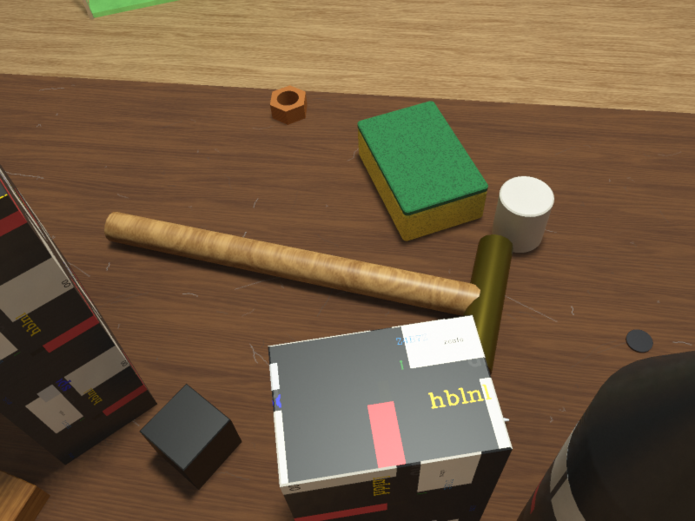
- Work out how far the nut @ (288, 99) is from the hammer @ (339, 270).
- 22.2 centimetres
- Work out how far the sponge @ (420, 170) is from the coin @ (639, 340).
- 20.7 centimetres
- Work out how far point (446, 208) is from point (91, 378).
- 28.5 centimetres
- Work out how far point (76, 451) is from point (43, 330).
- 13.0 centimetres
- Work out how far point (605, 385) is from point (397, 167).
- 30.8 centimetres
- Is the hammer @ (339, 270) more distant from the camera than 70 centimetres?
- nope
